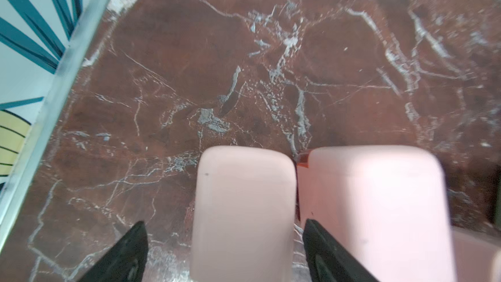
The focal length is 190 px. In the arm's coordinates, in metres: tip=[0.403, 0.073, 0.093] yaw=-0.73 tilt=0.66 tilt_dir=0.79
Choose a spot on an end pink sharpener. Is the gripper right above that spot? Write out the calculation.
End pink sharpener: pixel (243, 186)
Where the gripper would land: (226, 227)
Gap right in the picture ≈ 0.008 m
Gap up in the picture ≈ 0.018 m
Picture right, in the arm's axes = (cos(yaw), sin(yaw)) = (cos(-0.73), sin(-0.73)) = (0.745, -0.667)
Picture up, in the arm's axes = (-sin(yaw), cos(yaw)) = (0.667, 0.745)
Move = gap right × picture right + gap up × picture up = 0.008 × (0.745, -0.667) + 0.018 × (0.667, 0.745) = (0.018, 0.008) m
Target = tip + move = (0.403, 0.073) + (0.018, 0.008) = (0.421, 0.081) m
Distance to move = √(0.018² + 0.008²) = 0.01970 m
Lined up (within 0.02 m)? 0.01970 < 0.02, so yes
